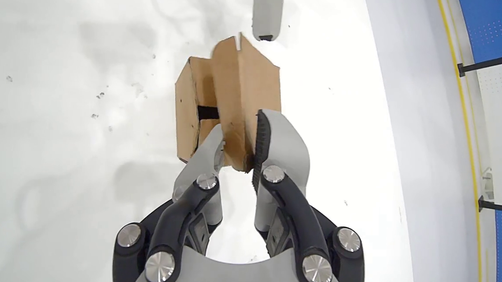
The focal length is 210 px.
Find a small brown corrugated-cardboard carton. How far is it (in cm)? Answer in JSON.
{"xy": [249, 74], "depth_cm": 12.3}
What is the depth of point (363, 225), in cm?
33.3
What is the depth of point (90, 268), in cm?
18.9
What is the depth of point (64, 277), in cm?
17.9
